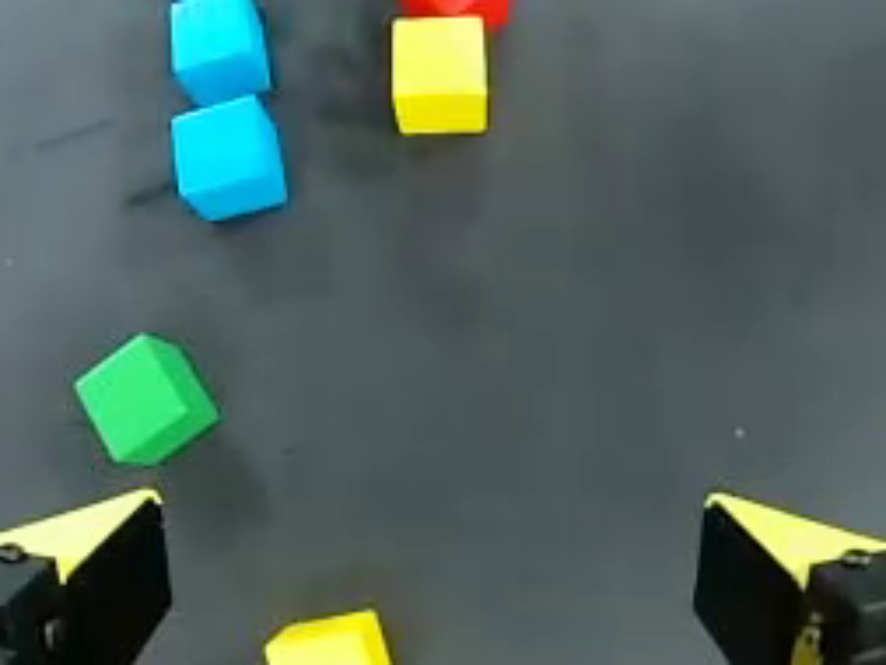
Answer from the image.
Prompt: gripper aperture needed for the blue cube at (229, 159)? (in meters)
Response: 0.035 meters.

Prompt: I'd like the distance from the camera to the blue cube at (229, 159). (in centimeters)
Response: 23.3 centimeters.

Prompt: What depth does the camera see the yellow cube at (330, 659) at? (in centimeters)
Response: 18.5 centimeters.

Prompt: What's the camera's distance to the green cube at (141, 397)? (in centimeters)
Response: 21.1 centimeters.

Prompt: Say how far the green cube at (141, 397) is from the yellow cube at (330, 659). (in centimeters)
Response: 9.7 centimeters.

